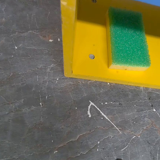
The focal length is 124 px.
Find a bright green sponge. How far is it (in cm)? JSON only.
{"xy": [128, 38], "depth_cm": 21.4}
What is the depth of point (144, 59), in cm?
20.9
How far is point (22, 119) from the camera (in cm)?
17.7
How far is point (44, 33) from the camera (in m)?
0.226
